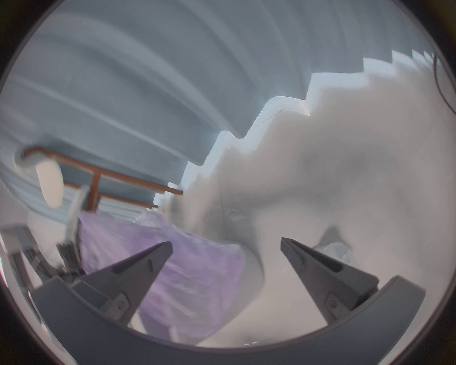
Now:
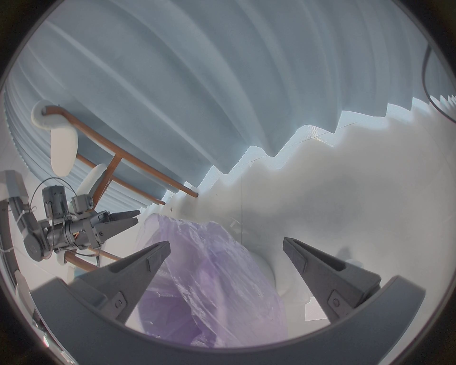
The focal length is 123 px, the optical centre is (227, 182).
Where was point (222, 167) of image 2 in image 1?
[194, 160]
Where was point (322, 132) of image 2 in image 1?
[293, 101]
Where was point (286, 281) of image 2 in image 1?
[273, 267]
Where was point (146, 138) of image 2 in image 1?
[116, 150]
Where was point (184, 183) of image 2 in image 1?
[167, 184]
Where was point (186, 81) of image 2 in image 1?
[134, 86]
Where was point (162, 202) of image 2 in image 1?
[155, 206]
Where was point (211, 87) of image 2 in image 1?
[160, 83]
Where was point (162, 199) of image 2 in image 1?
[154, 202]
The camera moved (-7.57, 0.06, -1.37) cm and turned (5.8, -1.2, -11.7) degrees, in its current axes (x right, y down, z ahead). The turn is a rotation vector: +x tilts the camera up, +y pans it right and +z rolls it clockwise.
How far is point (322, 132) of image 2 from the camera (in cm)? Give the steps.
In image 1: (293, 101)
Lens distortion: too large to triangulate
Estimated depth ≈ 36.2 cm
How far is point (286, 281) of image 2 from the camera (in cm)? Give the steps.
In image 1: (273, 267)
Lens distortion: too large to triangulate
Estimated depth ≈ 23.0 cm
